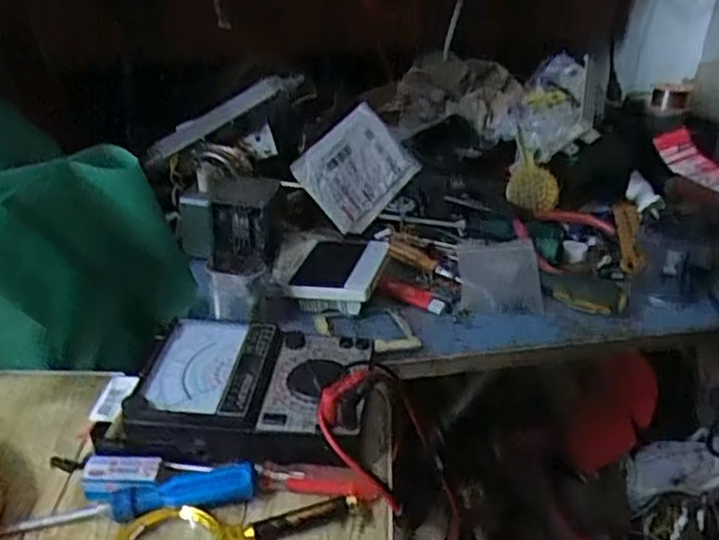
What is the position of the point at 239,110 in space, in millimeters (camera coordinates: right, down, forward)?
(-146, -194, 850)

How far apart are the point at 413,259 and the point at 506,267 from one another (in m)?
0.098

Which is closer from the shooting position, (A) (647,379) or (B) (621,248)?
(B) (621,248)

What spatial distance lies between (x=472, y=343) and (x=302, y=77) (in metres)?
0.405

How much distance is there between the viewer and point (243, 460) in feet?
1.546

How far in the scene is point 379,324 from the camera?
65.3cm

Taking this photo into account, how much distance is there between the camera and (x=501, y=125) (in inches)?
34.61

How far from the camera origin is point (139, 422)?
1.560 ft

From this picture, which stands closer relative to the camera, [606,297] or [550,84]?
[606,297]

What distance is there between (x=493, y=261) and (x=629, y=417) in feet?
1.308

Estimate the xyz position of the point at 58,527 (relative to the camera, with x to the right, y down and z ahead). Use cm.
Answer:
(-19.0, 16.2, 44.0)

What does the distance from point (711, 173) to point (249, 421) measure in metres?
0.618

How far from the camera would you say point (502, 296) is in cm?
69.1

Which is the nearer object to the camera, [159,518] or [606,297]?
[159,518]

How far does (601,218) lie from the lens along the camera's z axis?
79.6 cm

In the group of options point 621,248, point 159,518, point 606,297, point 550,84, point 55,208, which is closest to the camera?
point 159,518

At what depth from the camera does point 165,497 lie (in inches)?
17.44

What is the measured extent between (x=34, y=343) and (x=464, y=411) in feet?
1.776

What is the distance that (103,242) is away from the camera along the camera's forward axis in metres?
0.561

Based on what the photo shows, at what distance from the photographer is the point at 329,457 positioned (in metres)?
0.464

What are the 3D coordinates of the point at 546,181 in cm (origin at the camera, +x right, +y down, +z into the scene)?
(20.8, -9.8, 77.9)

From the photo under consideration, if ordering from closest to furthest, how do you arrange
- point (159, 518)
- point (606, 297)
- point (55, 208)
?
1. point (159, 518)
2. point (55, 208)
3. point (606, 297)

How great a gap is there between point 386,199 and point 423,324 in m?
0.217
